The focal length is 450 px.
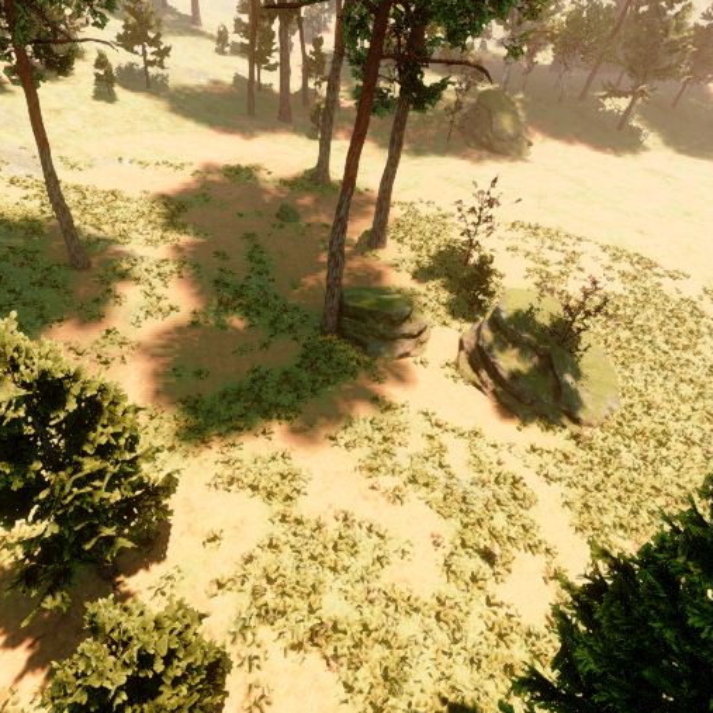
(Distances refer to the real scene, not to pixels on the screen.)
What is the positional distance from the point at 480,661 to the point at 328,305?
51.4 ft

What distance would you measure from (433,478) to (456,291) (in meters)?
13.7

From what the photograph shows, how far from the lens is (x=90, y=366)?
63.4 ft

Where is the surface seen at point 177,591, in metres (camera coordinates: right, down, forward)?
(-5.29, 6.86, 13.31)

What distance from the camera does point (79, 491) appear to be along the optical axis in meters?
8.91

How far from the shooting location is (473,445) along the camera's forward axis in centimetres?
1984

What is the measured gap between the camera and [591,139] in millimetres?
52111

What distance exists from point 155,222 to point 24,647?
22973 millimetres

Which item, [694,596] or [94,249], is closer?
[694,596]

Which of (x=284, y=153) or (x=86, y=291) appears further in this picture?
(x=284, y=153)

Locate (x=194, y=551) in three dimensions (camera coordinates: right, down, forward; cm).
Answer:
(-513, 611, 1424)

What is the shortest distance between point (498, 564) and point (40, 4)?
1107 inches

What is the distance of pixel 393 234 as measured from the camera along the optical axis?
32.4 m

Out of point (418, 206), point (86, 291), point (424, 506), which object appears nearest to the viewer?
point (424, 506)

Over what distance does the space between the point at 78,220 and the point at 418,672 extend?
2802 centimetres

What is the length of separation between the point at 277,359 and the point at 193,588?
427 inches

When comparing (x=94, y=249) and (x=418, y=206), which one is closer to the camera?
(x=94, y=249)

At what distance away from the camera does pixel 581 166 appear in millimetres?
47701

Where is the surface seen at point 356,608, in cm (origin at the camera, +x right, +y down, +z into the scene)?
(-5, 741, 1373)

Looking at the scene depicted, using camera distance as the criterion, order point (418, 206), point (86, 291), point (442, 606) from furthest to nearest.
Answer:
point (418, 206)
point (86, 291)
point (442, 606)

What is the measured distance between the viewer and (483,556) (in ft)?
51.6

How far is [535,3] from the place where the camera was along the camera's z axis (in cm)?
1819

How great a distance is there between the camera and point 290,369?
70.4ft
